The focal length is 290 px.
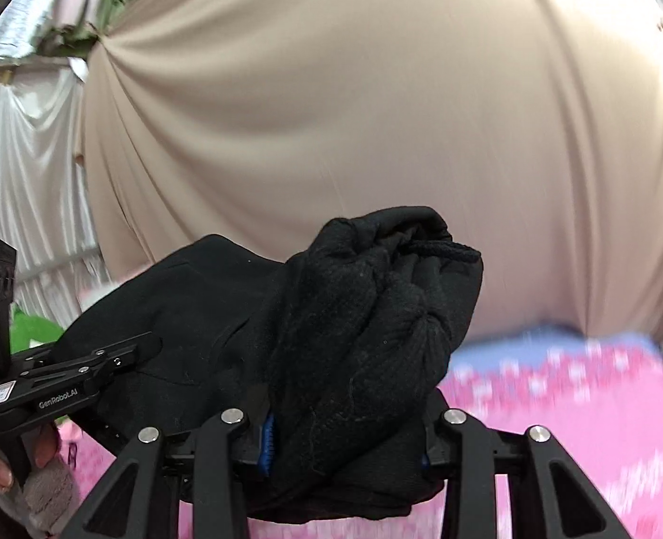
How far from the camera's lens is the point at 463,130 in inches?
13.35

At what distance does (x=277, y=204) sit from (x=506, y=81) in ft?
1.34

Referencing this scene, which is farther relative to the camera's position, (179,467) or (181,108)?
(181,108)

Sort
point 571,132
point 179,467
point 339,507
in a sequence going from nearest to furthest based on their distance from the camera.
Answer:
1. point 179,467
2. point 339,507
3. point 571,132

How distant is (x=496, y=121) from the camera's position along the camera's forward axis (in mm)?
316

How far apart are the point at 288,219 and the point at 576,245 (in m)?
0.50

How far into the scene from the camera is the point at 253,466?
0.06m

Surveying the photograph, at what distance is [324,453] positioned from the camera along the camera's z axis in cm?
7.9

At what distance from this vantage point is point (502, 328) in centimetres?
47.5

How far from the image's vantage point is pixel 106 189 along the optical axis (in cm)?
58.3

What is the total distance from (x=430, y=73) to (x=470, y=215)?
0.22 metres

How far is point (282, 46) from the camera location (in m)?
0.34

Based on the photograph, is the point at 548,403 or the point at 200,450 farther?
the point at 548,403

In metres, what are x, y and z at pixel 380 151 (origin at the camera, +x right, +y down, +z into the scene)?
(0.068, -0.170, 0.388)

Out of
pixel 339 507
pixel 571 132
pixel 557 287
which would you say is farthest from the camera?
pixel 557 287

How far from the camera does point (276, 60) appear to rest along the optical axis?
35.0 cm

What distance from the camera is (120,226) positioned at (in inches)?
24.94

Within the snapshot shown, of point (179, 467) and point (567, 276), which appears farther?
point (567, 276)

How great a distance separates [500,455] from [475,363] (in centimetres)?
52.3

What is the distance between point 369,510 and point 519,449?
2.27 inches

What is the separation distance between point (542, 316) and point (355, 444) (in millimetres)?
533

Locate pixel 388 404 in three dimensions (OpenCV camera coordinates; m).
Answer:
(0.017, 0.041, 0.081)

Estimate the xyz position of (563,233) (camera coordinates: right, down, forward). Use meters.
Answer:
(0.371, -0.065, 0.357)
